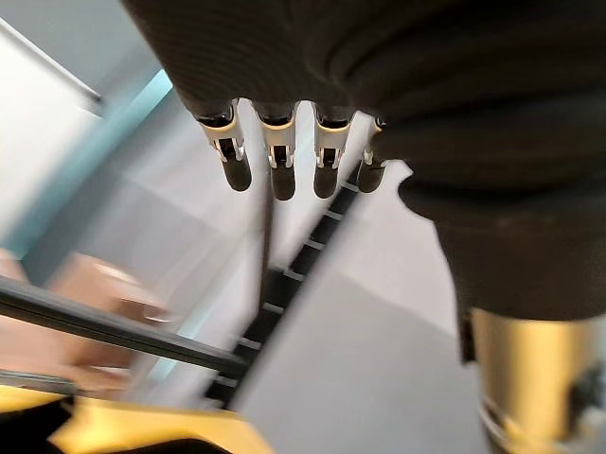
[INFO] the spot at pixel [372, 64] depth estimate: 5.6 centimetres
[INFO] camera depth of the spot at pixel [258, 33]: 6.2 centimetres
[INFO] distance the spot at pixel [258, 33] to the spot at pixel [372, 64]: 2.6 centimetres
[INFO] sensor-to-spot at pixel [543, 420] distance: 9.8 centimetres
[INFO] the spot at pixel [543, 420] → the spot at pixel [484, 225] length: 8.8 centimetres
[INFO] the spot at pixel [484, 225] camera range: 6.0 centimetres
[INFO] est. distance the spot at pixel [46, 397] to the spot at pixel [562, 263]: 22.8 centimetres
